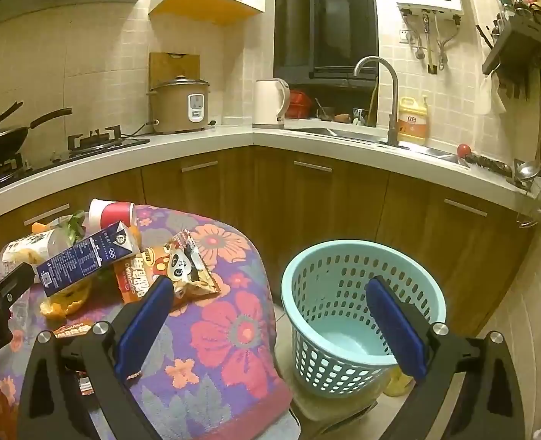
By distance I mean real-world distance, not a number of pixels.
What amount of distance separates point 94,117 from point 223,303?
3.651ft

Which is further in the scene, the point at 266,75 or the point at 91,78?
the point at 266,75

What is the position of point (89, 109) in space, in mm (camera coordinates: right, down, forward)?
(-844, -507, 760)

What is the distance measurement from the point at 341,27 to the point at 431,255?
1.319 meters

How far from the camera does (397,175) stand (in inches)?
22.94

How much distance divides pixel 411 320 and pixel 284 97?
105.0 cm

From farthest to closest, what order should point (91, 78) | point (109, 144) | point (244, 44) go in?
point (244, 44) > point (91, 78) > point (109, 144)

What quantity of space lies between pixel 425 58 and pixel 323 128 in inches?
27.26

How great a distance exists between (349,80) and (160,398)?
56.48 inches

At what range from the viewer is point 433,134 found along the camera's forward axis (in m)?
0.879

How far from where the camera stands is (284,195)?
34.34 inches

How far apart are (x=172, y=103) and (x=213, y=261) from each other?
81.7cm

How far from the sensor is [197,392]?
0.470 ft

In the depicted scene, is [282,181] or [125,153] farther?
[282,181]

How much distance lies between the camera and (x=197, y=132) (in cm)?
88.0

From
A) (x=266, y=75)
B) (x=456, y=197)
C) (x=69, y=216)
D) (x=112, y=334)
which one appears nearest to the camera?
(x=112, y=334)

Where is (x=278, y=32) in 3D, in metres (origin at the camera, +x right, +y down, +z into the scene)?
(0.056, -1.340, 1.296)

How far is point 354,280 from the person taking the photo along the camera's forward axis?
463 mm

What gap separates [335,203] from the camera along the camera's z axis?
2.451 feet

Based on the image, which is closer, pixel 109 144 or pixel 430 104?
pixel 109 144

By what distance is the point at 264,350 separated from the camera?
0.194 meters

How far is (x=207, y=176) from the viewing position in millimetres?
768

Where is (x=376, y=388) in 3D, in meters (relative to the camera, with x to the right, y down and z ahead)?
(0.227, 0.366, 0.372)
